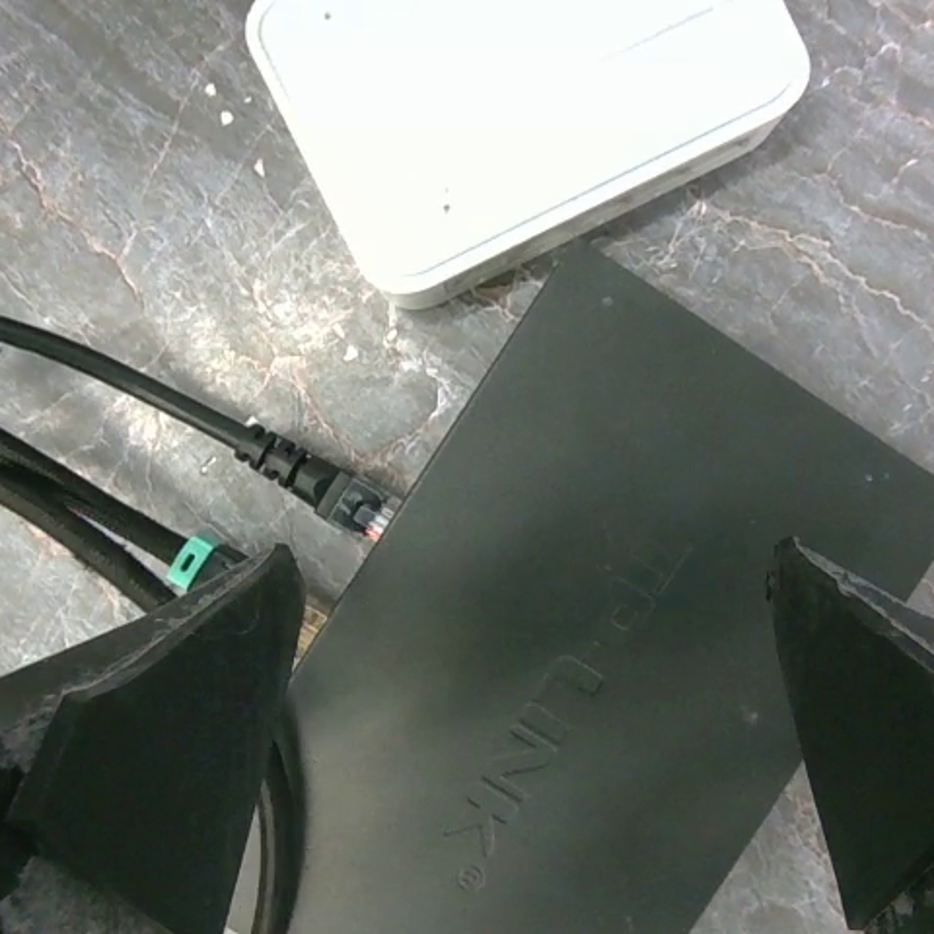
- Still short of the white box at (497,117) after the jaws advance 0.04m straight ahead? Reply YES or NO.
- YES
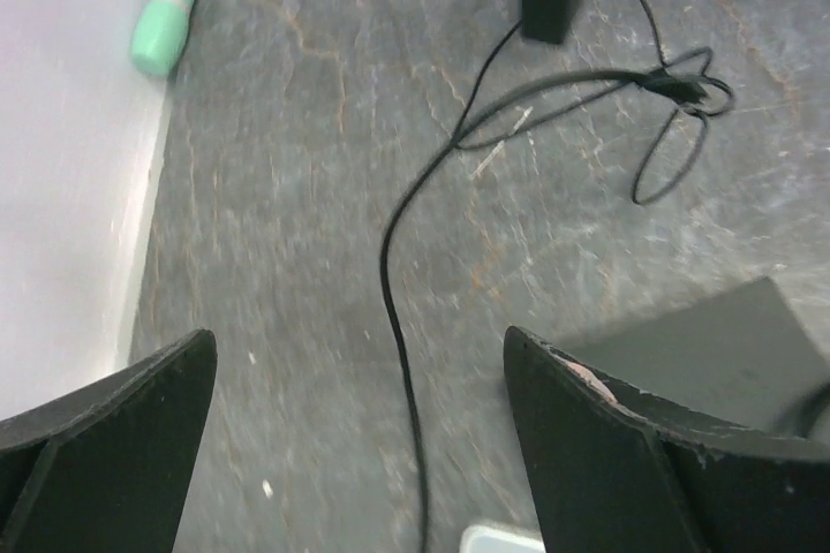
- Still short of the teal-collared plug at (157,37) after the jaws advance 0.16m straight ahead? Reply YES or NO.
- YES
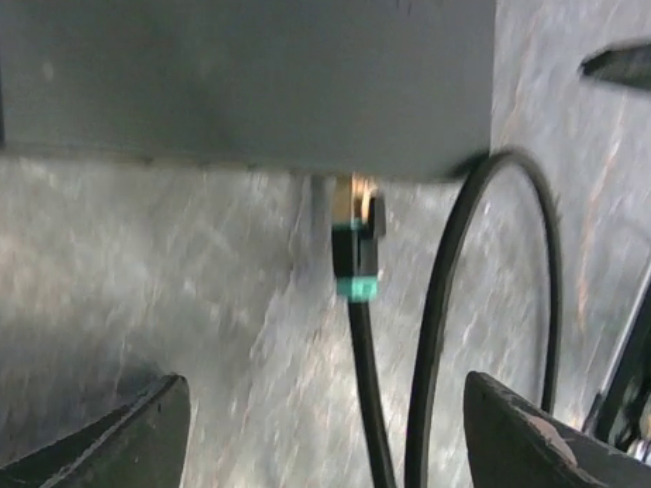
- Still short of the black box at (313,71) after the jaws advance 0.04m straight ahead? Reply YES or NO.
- YES
